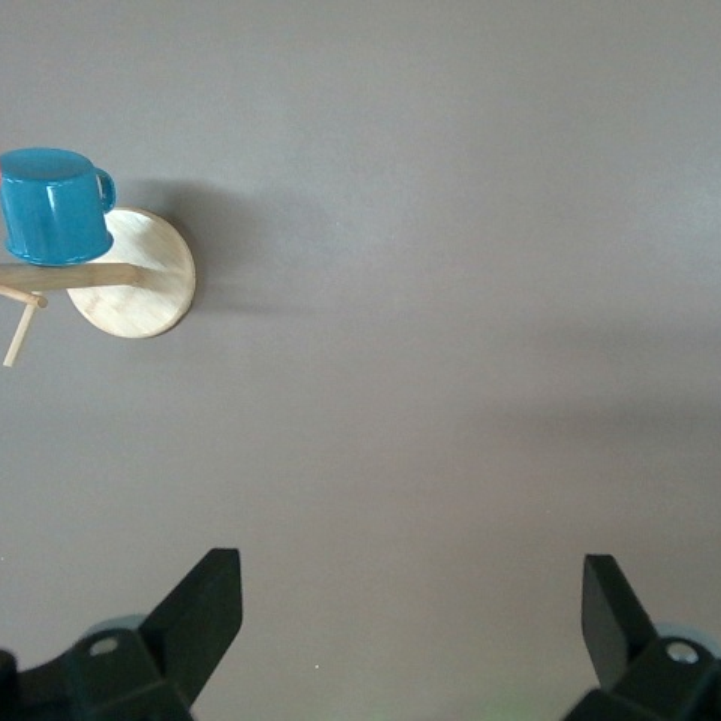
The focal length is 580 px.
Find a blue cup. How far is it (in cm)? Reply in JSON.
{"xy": [56, 196], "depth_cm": 42.7}
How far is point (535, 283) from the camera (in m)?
0.594
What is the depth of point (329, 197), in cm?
57.8
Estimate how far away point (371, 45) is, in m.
0.552
